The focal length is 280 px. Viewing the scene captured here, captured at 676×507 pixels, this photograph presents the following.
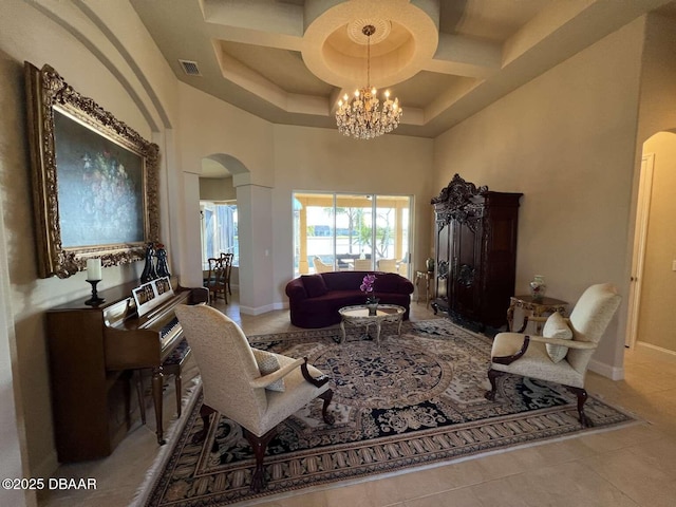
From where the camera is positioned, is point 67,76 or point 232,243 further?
point 232,243

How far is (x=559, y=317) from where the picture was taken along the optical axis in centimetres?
268

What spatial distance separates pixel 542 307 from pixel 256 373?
3352 mm

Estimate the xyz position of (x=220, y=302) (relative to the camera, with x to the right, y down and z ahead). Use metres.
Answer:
(-2.66, 1.11, 6.35)

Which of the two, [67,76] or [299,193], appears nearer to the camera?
[67,76]

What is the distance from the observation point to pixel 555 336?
8.04ft

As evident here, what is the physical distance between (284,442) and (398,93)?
17.6ft

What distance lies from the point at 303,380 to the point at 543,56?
14.8 ft

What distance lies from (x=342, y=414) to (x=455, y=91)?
504 centimetres

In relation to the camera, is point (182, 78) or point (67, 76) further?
point (182, 78)

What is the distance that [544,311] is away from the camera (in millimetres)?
3375

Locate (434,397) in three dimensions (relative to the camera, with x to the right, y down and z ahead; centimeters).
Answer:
(91, 136, 266)

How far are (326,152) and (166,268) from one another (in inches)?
156

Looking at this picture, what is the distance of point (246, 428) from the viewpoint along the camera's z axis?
1798 millimetres

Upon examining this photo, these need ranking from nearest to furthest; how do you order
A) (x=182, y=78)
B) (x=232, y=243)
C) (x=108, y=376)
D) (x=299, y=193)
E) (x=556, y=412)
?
(x=108, y=376) < (x=556, y=412) < (x=182, y=78) < (x=299, y=193) < (x=232, y=243)

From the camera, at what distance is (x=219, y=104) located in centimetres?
446

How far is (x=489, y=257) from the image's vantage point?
406 centimetres

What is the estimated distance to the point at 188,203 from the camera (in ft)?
13.2

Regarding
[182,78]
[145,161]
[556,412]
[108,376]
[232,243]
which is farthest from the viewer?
[232,243]

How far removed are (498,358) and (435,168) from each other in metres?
4.87

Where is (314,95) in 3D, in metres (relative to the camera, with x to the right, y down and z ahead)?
(-0.43, -2.87, 5.09)

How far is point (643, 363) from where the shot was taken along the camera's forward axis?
331 centimetres

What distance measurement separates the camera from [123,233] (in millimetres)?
2627
